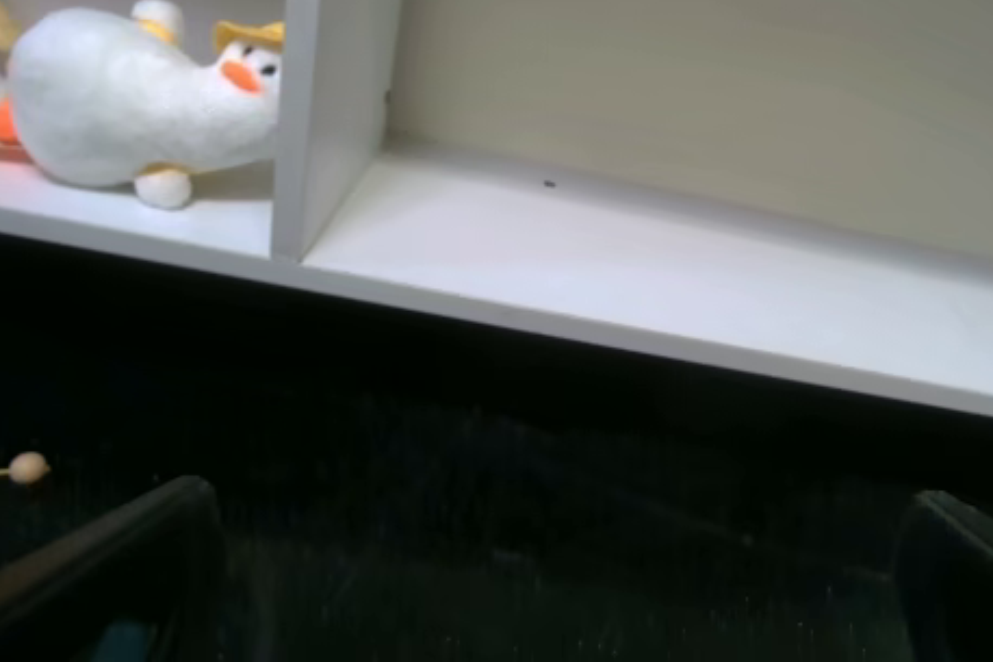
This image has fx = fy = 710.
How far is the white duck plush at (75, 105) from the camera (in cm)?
28.2
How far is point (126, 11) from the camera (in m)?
0.397
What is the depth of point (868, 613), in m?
0.294
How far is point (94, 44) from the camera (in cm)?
27.0
